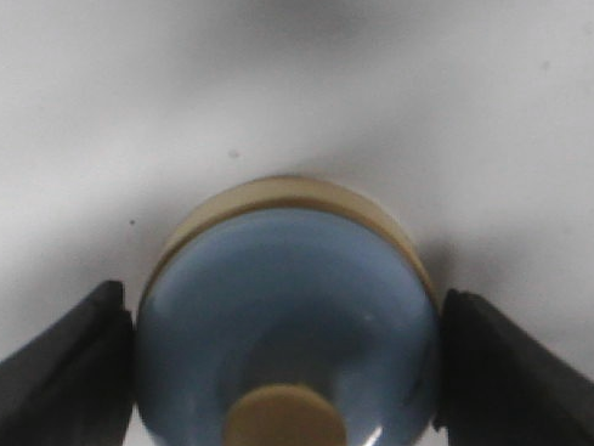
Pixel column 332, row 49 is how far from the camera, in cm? 11.7
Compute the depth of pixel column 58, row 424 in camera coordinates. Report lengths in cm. 8.3
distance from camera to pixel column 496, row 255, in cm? 12.9
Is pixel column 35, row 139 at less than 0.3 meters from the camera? yes
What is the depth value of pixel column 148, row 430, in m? 0.106
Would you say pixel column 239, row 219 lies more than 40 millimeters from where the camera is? yes
